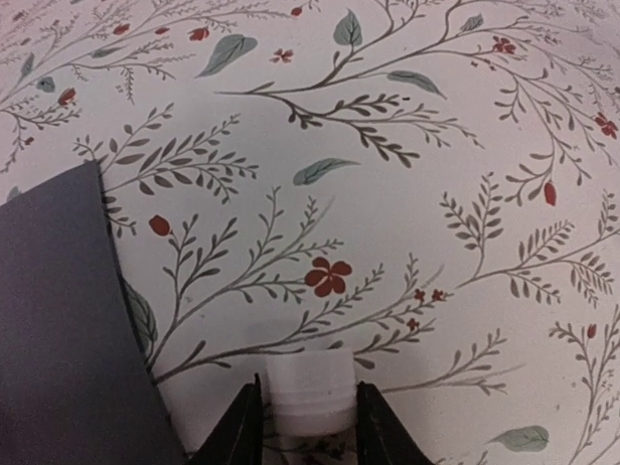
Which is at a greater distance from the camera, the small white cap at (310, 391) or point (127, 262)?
Point (127, 262)
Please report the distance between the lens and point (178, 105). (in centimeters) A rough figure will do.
Approximately 13 centimeters
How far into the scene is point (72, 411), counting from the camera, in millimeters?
Approximately 86 millimeters
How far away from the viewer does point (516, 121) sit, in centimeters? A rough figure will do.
Approximately 13 centimeters
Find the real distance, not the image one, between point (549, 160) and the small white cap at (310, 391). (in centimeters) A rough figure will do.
Approximately 14 centimeters
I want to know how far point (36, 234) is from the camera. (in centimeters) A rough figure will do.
Approximately 11 centimeters
